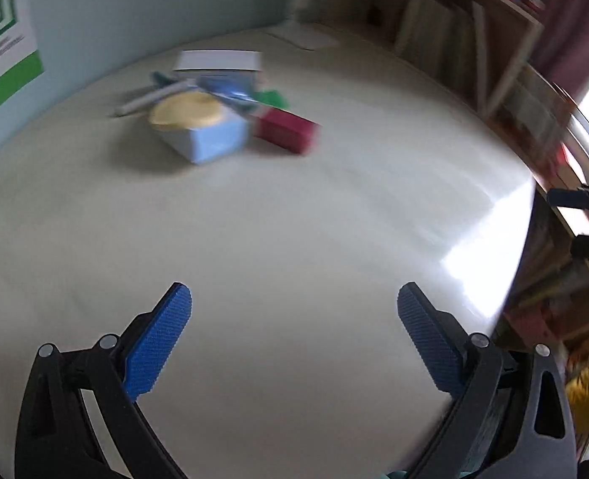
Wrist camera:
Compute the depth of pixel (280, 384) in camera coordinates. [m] Roughly 0.171 m.
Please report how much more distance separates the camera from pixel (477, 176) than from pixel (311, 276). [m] Roughly 0.112 m.
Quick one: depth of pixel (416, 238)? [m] Roughly 0.250 m.
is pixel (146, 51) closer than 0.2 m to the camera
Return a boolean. False
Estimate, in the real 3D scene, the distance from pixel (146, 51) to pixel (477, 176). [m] Roughly 0.667 m.
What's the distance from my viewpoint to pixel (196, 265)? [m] Roughly 0.204 m.
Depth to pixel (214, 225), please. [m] Roughly 0.223 m.
